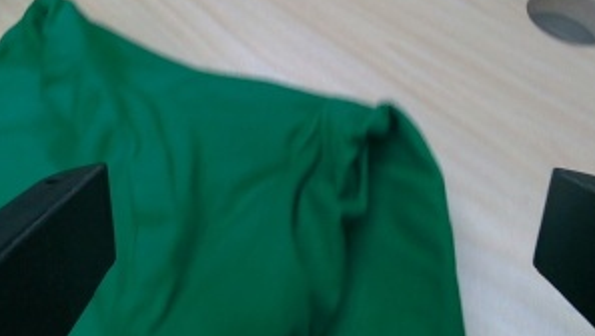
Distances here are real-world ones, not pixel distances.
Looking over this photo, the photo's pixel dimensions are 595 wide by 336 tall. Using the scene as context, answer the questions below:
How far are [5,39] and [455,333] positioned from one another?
0.869ft

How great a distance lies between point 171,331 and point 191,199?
0.054 m

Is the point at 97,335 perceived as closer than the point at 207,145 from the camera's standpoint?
Yes

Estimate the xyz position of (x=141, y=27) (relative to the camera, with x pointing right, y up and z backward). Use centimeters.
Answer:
(-8.9, 8.0, -24.0)

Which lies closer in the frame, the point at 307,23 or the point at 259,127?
the point at 259,127

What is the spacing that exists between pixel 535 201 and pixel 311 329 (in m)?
0.113

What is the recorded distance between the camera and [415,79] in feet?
0.744

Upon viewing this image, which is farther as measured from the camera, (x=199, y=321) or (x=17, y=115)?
(x=17, y=115)

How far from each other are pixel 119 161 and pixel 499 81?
194mm

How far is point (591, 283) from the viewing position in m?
0.076

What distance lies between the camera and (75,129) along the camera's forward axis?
201 millimetres

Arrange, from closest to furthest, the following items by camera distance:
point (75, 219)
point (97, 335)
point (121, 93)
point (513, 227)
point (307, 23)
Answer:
point (75, 219) < point (97, 335) < point (513, 227) < point (121, 93) < point (307, 23)

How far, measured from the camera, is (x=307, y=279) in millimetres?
169

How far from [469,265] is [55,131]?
0.192m

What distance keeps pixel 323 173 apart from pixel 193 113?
0.230ft

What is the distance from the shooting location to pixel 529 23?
9.93 inches

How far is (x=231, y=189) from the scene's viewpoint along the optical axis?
0.623 ft

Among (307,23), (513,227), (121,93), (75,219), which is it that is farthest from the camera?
(307,23)

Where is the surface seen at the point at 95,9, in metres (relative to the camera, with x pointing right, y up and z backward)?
(-0.119, 0.094, -0.247)

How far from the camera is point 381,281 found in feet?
0.565

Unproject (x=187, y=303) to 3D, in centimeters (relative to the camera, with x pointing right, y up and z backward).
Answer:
(-4.1, -5.0, -16.3)

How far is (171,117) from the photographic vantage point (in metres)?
0.207

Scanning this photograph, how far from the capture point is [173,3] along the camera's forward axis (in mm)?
251
